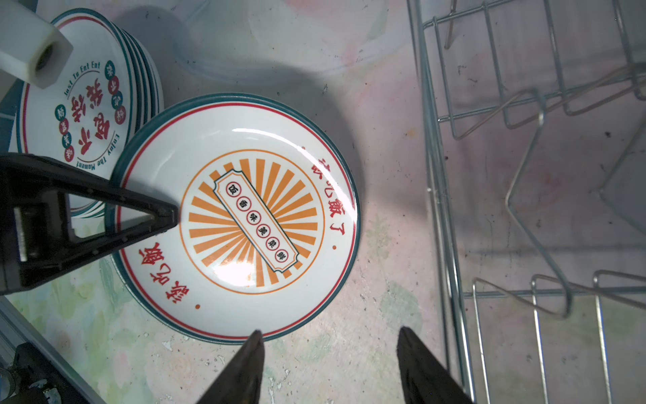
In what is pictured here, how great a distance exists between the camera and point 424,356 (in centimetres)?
7.0

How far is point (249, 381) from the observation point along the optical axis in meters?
0.081

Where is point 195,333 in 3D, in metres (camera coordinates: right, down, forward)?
(-0.101, 0.087, 0.172)

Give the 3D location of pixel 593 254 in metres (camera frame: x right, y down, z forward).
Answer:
(0.174, 0.026, 0.149)

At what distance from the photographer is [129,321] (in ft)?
0.924

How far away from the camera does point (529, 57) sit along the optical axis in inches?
6.27

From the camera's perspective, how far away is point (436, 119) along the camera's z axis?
6.97 inches

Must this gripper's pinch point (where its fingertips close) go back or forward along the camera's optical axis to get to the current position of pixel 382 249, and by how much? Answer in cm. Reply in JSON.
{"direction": "forward", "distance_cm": 9.4}

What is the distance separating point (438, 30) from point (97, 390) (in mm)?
542

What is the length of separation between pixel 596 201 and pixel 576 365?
4.08 inches

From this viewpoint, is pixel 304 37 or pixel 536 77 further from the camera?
pixel 304 37

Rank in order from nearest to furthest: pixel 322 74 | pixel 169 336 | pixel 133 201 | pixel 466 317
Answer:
1. pixel 133 201
2. pixel 466 317
3. pixel 322 74
4. pixel 169 336

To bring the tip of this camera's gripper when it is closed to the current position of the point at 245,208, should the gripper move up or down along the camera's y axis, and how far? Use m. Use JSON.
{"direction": "up", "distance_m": 0.053}

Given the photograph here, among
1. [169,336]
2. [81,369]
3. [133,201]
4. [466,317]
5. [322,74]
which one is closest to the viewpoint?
[133,201]

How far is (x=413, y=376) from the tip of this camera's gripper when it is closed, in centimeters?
3.9

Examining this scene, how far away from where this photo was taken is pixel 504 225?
0.164 meters

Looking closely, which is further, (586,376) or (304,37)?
(304,37)

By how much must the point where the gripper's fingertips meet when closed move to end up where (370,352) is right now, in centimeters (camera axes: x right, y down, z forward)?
(3.6, 6.1, 9.7)

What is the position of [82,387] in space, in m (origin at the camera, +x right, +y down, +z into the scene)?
(-0.336, 0.223, 0.309)

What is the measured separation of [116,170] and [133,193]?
2.0cm

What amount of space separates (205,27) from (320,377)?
35.1cm

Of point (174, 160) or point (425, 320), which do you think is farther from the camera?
point (425, 320)

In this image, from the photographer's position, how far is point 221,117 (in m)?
0.152

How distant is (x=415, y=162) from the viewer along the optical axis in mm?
181

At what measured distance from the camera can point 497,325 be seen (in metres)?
0.165

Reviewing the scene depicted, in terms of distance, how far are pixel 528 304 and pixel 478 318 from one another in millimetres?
34

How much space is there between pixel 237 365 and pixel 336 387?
163mm
